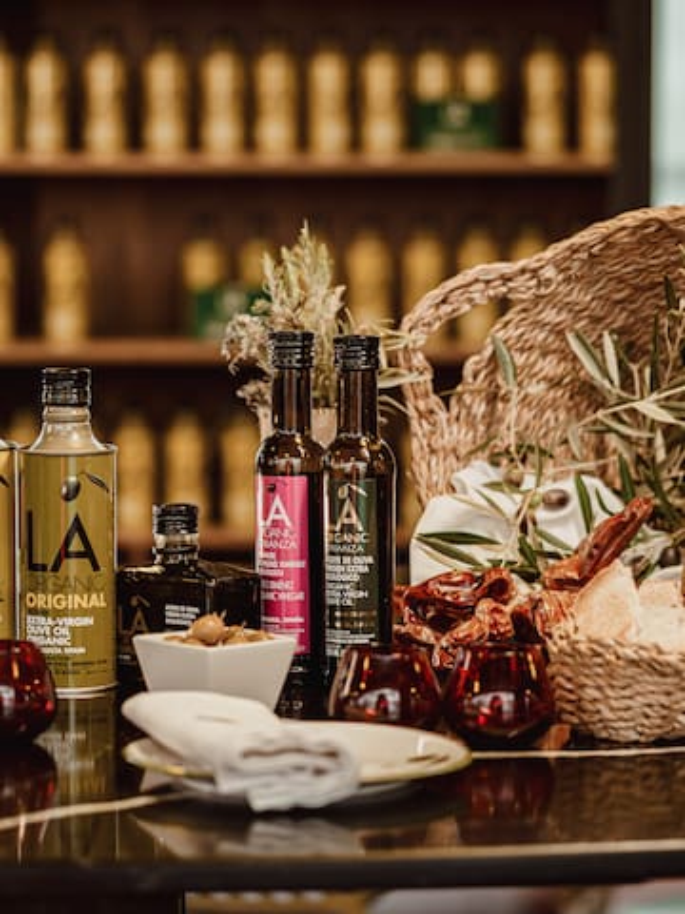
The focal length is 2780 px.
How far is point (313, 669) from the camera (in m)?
1.967
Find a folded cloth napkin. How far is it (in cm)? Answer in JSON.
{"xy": [248, 749], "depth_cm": 159.4}
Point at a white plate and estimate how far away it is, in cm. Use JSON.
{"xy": [364, 743], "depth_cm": 168.7}
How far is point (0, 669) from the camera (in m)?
1.769
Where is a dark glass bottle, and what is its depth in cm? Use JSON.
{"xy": [293, 526], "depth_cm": 196.3}
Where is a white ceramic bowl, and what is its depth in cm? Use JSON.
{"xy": [215, 665], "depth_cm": 178.0}
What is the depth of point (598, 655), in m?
1.798
